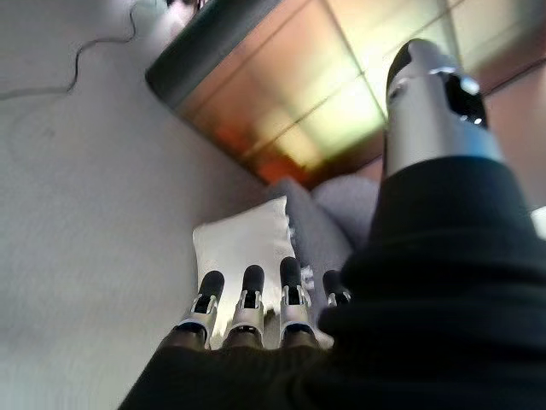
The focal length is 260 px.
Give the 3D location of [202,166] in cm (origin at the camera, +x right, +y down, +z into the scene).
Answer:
(-36.0, -21.9, 136.1)

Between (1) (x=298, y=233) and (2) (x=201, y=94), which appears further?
(2) (x=201, y=94)

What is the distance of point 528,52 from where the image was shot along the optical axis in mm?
1432

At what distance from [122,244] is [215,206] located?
52.2 centimetres

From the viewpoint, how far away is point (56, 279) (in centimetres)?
65.2

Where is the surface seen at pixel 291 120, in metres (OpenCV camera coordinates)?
(0.118, -0.527, 1.562)

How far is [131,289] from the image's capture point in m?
0.787

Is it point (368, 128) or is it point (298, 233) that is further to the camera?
point (368, 128)

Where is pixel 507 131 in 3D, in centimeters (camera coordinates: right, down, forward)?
(127.9, -41.8, 141.6)

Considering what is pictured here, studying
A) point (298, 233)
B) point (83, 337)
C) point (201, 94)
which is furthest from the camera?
point (201, 94)

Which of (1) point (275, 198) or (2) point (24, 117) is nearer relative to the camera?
(2) point (24, 117)

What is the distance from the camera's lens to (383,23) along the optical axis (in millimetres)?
1227

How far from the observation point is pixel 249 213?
38.15 inches

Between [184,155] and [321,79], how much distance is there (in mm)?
821

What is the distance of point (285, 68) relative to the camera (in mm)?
1324

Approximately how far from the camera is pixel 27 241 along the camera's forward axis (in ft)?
2.095

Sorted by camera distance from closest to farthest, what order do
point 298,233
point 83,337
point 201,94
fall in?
point 83,337, point 298,233, point 201,94

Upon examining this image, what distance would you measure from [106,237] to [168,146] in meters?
0.568

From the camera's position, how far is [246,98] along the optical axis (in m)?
1.414

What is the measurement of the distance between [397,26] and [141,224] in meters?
1.437

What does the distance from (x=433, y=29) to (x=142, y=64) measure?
1467 mm

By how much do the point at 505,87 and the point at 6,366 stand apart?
2365mm

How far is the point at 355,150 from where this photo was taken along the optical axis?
1.808 metres
